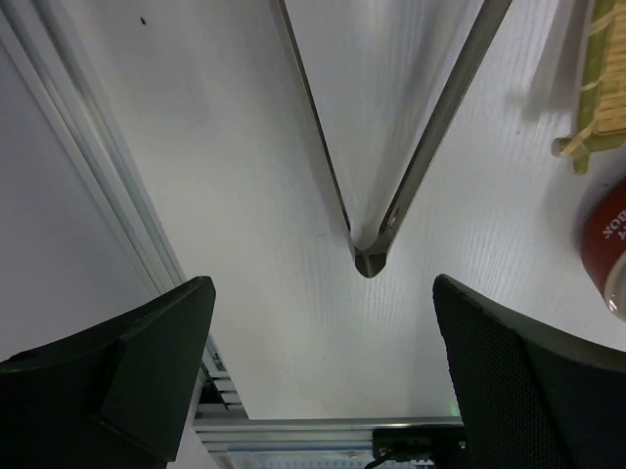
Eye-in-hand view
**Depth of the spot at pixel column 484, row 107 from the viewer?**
About 188 millimetres.

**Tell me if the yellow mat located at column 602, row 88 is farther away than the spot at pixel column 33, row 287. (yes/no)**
no

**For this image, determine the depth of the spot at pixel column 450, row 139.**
It's 200 millimetres away.

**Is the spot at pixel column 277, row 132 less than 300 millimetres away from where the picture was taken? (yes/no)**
yes

